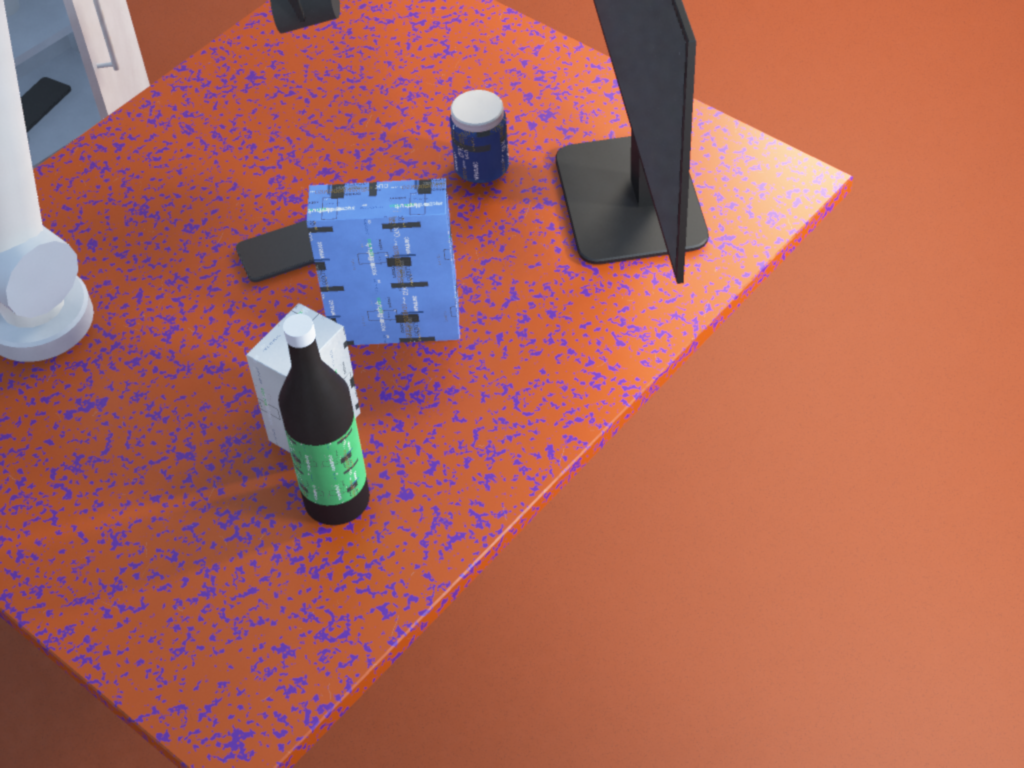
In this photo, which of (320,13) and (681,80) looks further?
(320,13)

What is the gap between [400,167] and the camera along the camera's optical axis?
2.215 meters

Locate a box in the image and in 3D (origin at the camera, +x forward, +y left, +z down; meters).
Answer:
[385,260], at (1.904, 0.147, -0.143)

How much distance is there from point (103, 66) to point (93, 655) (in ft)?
4.186

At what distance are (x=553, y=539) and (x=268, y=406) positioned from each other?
82.3 cm

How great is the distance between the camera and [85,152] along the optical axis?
226.3 centimetres

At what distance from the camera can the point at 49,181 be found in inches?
87.78

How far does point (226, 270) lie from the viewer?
6.922 ft

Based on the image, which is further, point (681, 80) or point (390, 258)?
point (390, 258)

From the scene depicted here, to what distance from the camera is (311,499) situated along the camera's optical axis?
182.4cm

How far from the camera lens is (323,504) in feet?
5.977

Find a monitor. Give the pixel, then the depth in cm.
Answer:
(657, 145), 186.1 cm

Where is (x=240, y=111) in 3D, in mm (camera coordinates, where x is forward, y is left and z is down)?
(2301, 381, -382)

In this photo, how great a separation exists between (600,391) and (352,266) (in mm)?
329

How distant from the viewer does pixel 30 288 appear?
194.4 centimetres

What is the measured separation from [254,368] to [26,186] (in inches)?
13.67

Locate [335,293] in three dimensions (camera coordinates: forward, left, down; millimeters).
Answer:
(1945, 209, -107)

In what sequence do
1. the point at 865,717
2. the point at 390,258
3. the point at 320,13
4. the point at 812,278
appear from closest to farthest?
the point at 390,258
the point at 320,13
the point at 865,717
the point at 812,278

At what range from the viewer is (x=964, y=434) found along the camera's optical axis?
8.778ft
